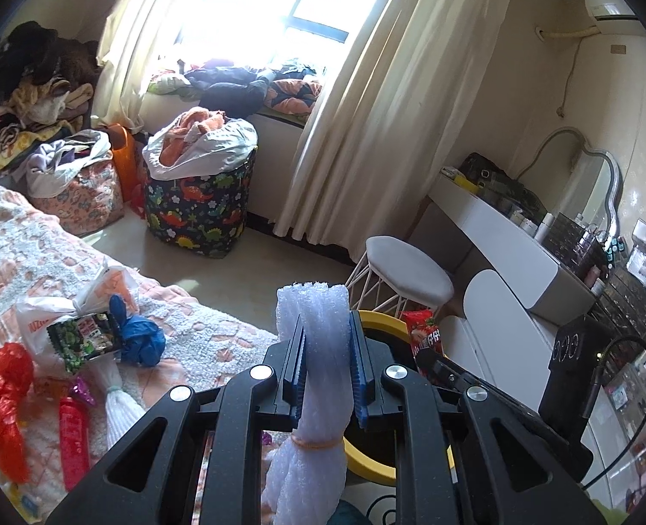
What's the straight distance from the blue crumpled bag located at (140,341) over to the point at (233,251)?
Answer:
about 1088 millimeters
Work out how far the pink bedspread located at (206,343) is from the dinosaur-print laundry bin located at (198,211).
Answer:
about 842 millimeters
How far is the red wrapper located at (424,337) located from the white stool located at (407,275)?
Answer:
about 597 millimeters
